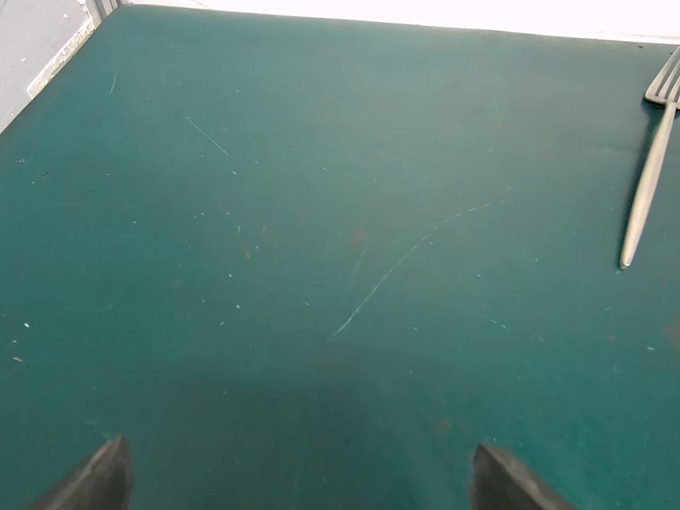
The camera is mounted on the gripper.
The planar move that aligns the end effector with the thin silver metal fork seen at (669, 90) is 28.8 cm to the right and 7.6 cm up.
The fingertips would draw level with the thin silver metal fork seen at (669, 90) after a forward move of 24.7 cm.
